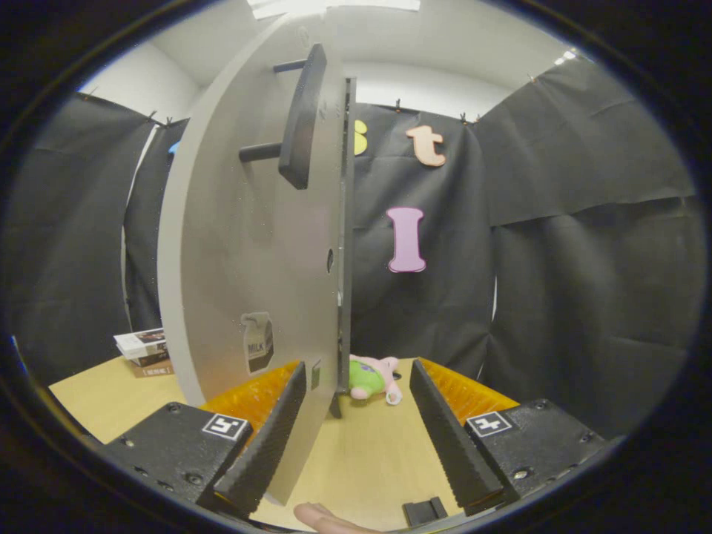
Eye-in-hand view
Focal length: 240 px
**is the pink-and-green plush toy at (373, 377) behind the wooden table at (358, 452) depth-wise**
Yep

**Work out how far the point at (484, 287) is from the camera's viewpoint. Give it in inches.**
Approximately 43.3in

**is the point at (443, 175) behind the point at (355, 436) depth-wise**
Yep

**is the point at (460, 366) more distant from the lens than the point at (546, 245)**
Yep

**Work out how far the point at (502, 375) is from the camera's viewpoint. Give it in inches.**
Approximately 37.5in

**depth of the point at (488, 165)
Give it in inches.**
Approximately 40.5in

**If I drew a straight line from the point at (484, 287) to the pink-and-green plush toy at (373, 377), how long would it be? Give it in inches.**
Approximately 31.1in

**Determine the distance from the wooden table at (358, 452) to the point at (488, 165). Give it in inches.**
Approximately 56.2in

